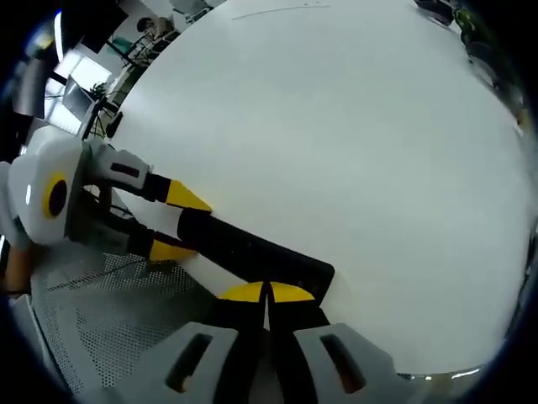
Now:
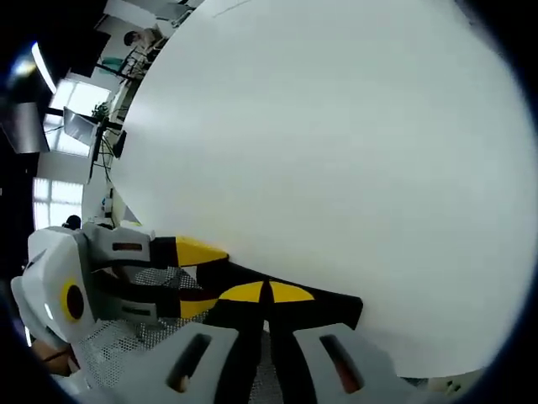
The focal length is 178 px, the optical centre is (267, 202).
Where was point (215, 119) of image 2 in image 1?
[218, 112]
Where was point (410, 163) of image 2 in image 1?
[387, 166]
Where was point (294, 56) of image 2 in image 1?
[299, 69]
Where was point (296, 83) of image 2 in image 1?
[297, 91]
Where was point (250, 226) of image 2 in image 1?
[237, 208]
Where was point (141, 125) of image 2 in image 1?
[138, 110]
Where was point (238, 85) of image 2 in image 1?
[244, 85]
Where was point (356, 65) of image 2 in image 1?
[351, 83]
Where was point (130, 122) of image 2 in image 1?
[128, 105]
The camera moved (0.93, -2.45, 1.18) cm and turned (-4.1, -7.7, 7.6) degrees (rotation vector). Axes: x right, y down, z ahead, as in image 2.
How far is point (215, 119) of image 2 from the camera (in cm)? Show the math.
In image 1: (218, 112)
Lens distortion: too large to triangulate
Estimated depth ≈ 18.7 cm
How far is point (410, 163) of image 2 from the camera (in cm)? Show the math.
In image 1: (387, 166)
Lens distortion: too large to triangulate
Estimated depth ≈ 9.1 cm
